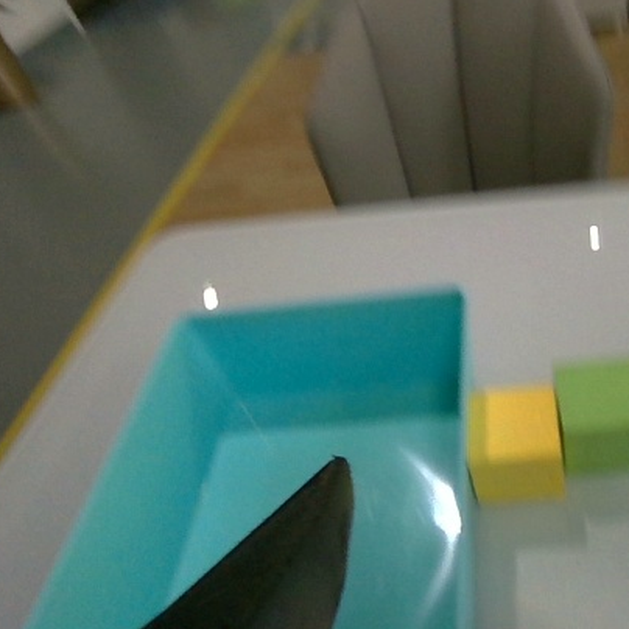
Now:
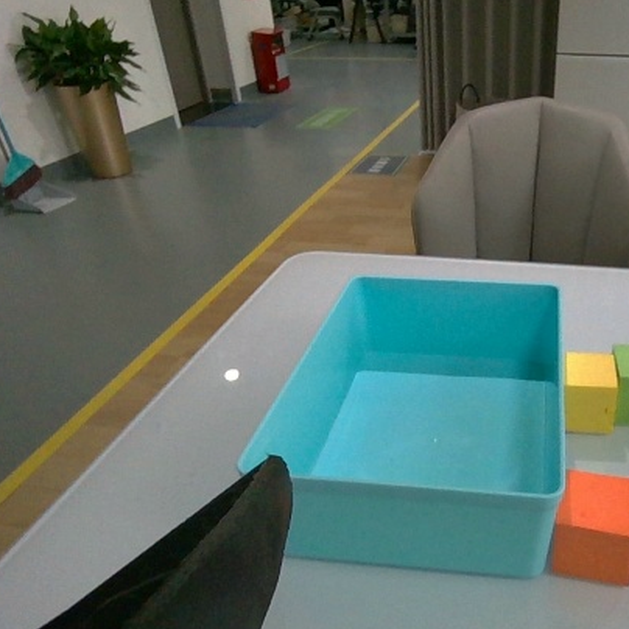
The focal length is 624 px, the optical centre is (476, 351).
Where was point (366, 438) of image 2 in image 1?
hidden
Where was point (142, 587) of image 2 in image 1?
on the gripper
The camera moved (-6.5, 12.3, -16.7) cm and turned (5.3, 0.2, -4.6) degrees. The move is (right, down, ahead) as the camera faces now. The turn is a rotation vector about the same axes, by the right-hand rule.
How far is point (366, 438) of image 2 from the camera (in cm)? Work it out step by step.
Same point in image 1: hidden, so can't triangulate
Estimated depth ≈ 61.8 cm
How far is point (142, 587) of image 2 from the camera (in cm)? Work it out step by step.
Same point in image 1: it moves with the camera, so can't triangulate
Estimated depth ≈ 6.9 cm
